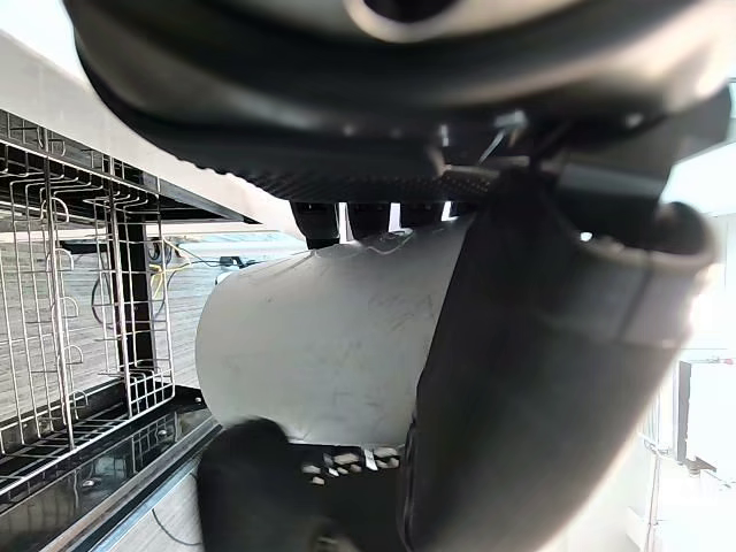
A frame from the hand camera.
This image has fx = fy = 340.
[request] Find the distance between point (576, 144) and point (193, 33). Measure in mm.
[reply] They're about 49 millimetres apart.
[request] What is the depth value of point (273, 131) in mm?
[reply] 48 millimetres from the camera.
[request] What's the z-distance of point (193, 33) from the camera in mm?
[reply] 39 millimetres, roughly.
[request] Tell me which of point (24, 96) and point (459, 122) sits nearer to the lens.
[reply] Should be point (459, 122).
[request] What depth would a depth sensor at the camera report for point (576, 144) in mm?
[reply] I'd say 46 millimetres.
